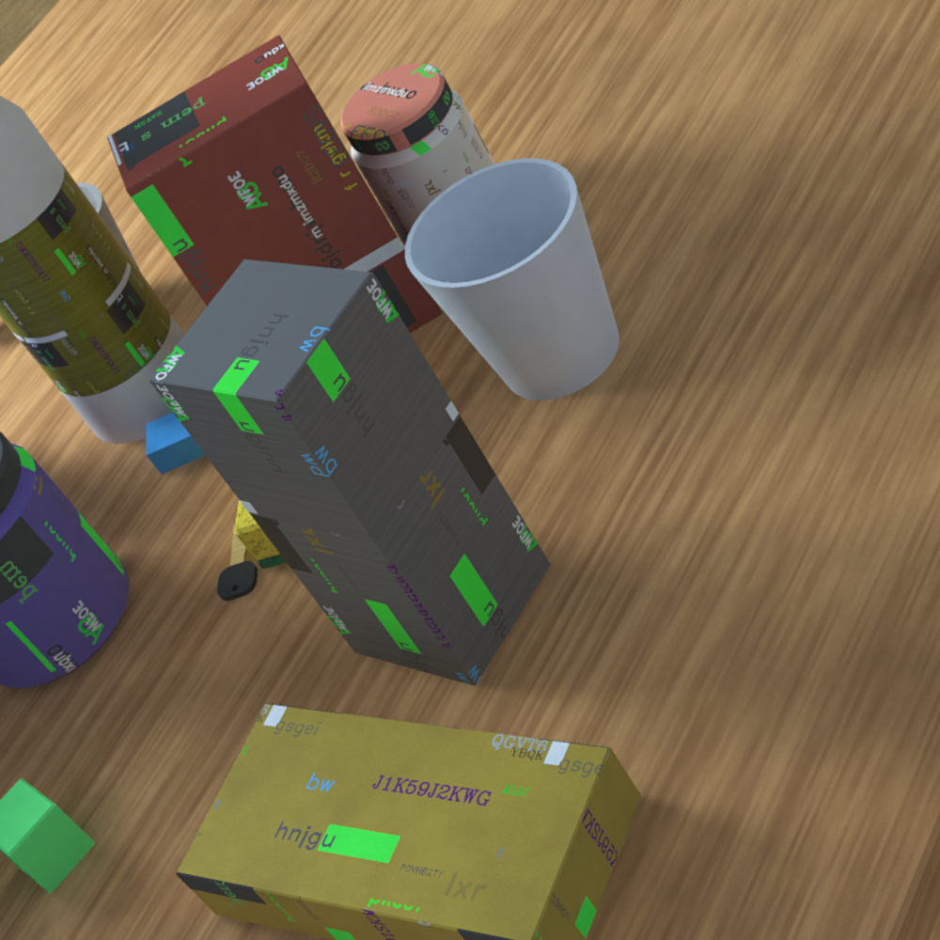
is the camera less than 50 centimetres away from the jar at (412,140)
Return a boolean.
false
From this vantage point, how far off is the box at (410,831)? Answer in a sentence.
In camera coordinates, the box at (410,831) has a depth of 72.8 centimetres.
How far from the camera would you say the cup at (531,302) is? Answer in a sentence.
Looking through the camera, the cup at (531,302) is about 86.6 centimetres away.
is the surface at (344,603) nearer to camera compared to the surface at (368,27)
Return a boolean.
true
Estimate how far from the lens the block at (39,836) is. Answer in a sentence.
Looking through the camera, the block at (39,836) is about 82.3 centimetres away.
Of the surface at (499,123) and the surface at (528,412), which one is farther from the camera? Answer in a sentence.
Ranking the surface at (528,412) and the surface at (499,123) by depth, the farther comes out as the surface at (499,123).
